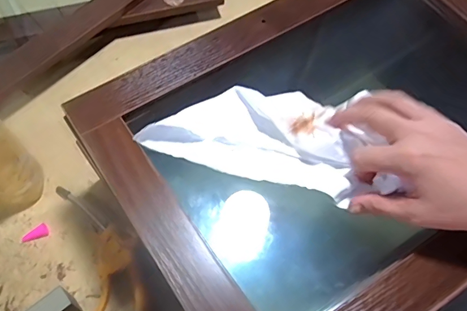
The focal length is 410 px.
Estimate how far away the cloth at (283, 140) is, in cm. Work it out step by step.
Opposite edges: (136, 133), (385, 144)
True size ≈ 23.5 cm
Size in pixels = √((385 - 136)² + (144 - 133)²) = 249 px
Distance from the camera = focal length × true size / size in pixels = 410 × 23.5 / 249 = 38.7 cm
